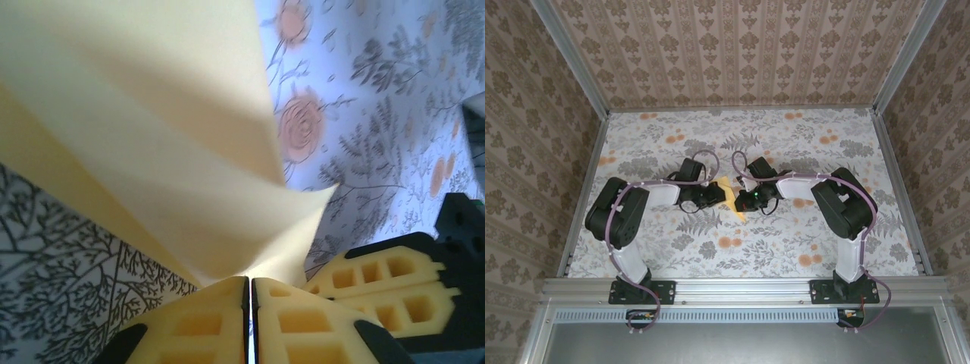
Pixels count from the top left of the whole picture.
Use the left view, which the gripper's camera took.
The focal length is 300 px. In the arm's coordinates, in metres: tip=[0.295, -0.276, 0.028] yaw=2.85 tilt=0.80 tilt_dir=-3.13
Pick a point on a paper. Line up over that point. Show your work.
Paper: at (151, 136)
Going straight down, the gripper lands at: (228, 278)
Gap right in the image ≈ -0.023 m
Gap up in the image ≈ 0.049 m
Image right, in the arm's axes = (cos(yaw), sin(yaw)) = (cos(2.85), sin(2.85)) = (-0.958, 0.287)
Image up, in the arm's axes = (-sin(yaw), cos(yaw)) = (-0.287, -0.958)
Move = gap right * image right + gap up * image up = -0.023 * (-0.958, 0.287) + 0.049 * (-0.287, -0.958) = (0.008, -0.054) m
Target = tip + move = (0.295, -0.276) + (0.008, -0.054) = (0.303, -0.330) m
Distance to move = sqrt(0.008^2 + (-0.054)^2) = 0.055 m
Lined up before moving (within 0.02 m)? 0.055 >= 0.02, so no
